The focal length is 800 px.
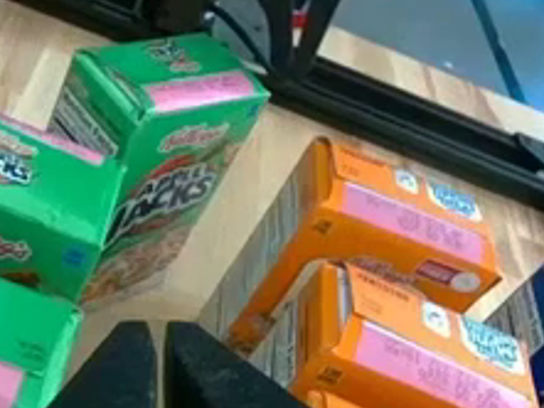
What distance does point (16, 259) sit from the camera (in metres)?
0.23

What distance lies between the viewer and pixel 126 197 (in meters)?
0.31

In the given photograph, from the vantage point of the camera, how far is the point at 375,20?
3.22 m

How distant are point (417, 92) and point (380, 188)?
502 mm

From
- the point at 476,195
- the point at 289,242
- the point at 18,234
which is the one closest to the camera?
the point at 18,234

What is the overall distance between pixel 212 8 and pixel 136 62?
342mm

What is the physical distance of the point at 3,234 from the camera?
0.22 metres

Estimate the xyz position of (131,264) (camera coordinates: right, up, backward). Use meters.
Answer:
(-0.064, -0.027, -0.362)

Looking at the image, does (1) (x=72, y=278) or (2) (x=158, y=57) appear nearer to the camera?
(1) (x=72, y=278)

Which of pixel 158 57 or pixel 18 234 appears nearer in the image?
pixel 18 234

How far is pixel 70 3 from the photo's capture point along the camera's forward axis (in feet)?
2.01

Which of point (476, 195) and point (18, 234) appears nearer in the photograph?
point (18, 234)

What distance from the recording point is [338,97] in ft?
2.27

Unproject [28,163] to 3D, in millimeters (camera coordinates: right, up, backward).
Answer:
(-71, 12, -227)

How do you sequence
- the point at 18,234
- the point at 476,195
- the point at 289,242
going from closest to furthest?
the point at 18,234 → the point at 289,242 → the point at 476,195

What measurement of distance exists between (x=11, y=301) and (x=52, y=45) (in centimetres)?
43.4

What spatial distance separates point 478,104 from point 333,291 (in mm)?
615

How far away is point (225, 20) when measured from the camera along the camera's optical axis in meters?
0.63

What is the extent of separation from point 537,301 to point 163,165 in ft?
0.51

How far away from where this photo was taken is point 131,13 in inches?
25.41

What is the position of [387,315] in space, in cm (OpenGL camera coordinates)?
(3.2, -3.3, -24.8)

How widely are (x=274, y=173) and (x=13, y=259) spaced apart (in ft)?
1.24

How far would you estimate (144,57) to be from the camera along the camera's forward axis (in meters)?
0.30
